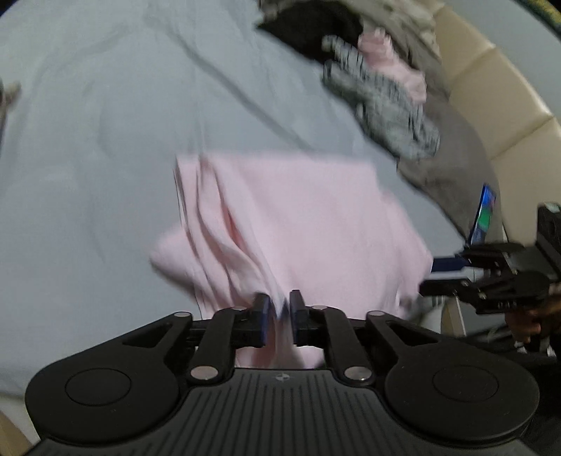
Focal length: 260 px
### What is the depth value of the bed at pixel <105, 140>? (Unit: cm) Return JSON.
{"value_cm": 21.3}

### What is the depth value of the folded pink garment at pixel <298, 225>? (Unit: cm) Return JSON.
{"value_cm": 18.2}

### What is the depth value of pixel <232, 217>? (Unit: cm) Return JSON.
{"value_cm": 17.2}

### What is the depth value of pixel <465, 201>? (Unit: cm) Return JSON.
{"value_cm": 49.9}

### What is the depth value of pixel <345, 376>? (Unit: cm) Return JSON.
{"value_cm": 5.7}

